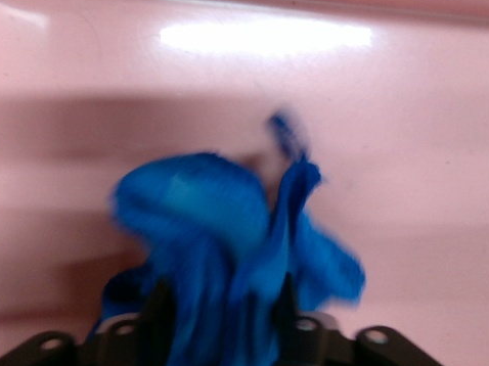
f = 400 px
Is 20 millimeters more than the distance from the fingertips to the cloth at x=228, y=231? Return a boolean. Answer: False
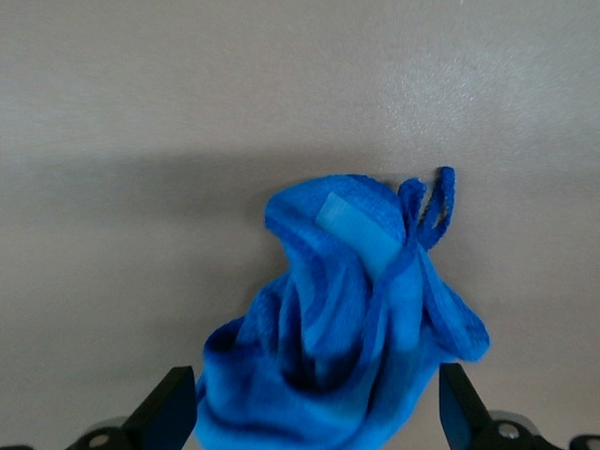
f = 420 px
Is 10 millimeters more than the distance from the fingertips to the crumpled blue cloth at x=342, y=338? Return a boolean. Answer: False
